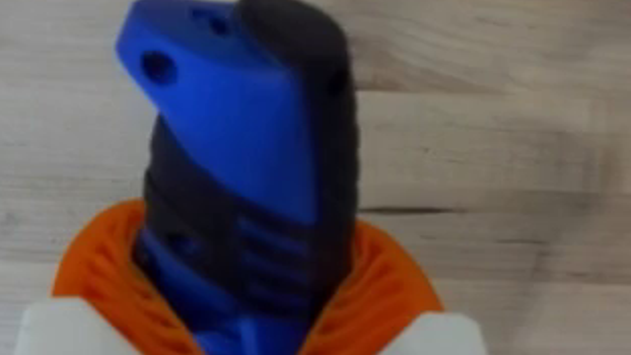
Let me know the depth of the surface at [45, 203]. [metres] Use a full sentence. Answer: In camera coordinates, the surface at [45, 203] has a depth of 0.384 m.
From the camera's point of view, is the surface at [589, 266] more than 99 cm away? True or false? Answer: False.
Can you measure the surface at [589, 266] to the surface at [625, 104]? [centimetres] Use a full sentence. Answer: The surface at [589, 266] and the surface at [625, 104] are 8.9 cm apart.
